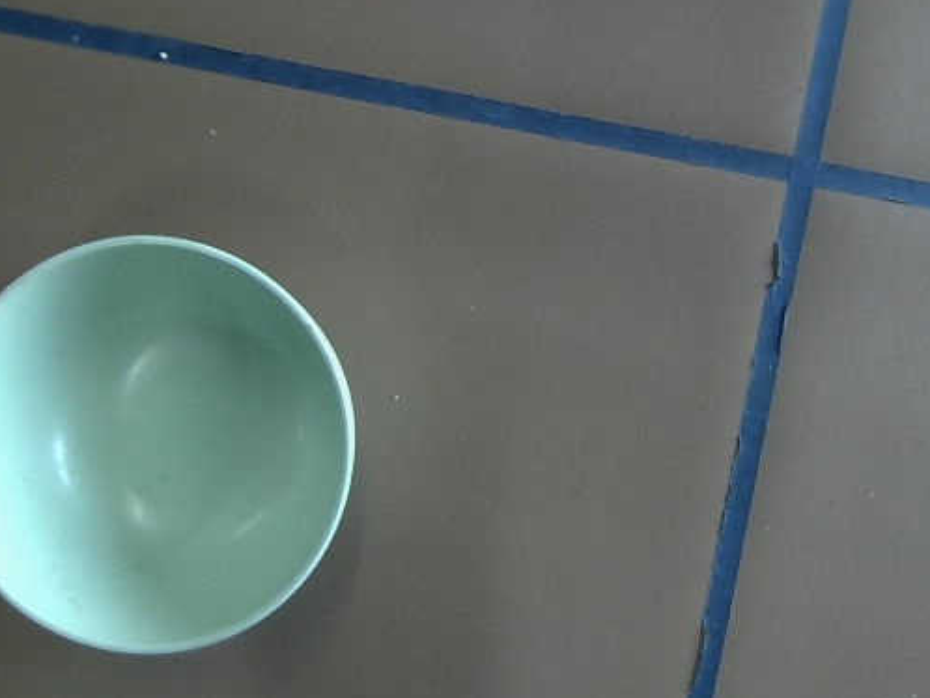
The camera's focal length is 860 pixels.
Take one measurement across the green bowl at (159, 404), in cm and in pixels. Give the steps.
Real span ~ 13.5 cm
Opposite edges: (158, 237), (158, 652)
Span in the image = 652 - 237 = 415 px
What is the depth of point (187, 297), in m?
0.300
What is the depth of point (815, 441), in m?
0.332
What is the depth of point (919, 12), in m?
0.331
